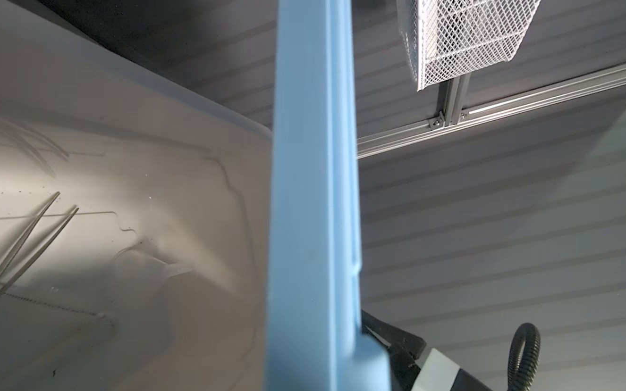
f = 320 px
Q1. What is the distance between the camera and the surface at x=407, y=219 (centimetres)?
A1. 73.8 cm

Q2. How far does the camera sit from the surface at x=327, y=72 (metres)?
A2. 0.065 m

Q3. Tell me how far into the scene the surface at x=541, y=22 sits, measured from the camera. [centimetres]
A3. 47.4 cm

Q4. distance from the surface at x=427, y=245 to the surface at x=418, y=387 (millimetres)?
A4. 537 mm

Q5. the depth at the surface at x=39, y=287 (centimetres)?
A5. 27.9 cm

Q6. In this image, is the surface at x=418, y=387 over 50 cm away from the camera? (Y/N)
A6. N

